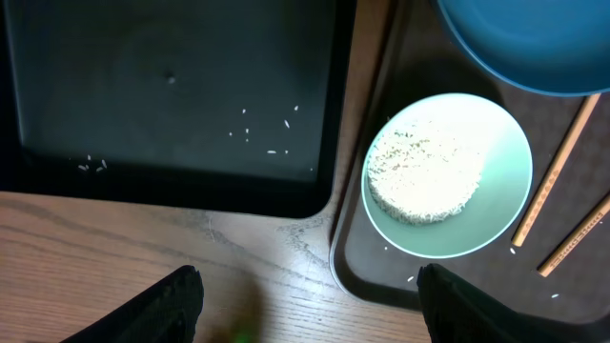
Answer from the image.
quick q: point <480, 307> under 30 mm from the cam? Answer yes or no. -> No
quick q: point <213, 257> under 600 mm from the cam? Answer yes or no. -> Yes
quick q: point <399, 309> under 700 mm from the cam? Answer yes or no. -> Yes
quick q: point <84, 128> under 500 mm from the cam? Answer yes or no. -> Yes
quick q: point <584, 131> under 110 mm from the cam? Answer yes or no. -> No
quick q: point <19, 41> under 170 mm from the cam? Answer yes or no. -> No
